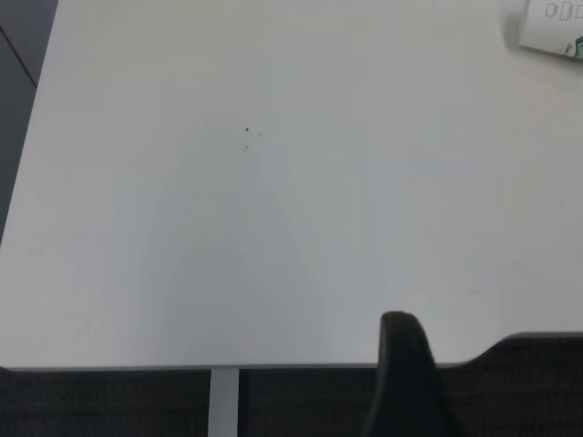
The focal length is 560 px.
**Work out how far point (537, 44) is from the camera's viewpoint.**
Approx. 577 millimetres.

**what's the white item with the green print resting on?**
It's on the white tabletop.

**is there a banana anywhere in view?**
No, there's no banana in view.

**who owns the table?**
Can't tell who owns it from a photo.

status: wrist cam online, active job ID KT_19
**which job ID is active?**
KT_19

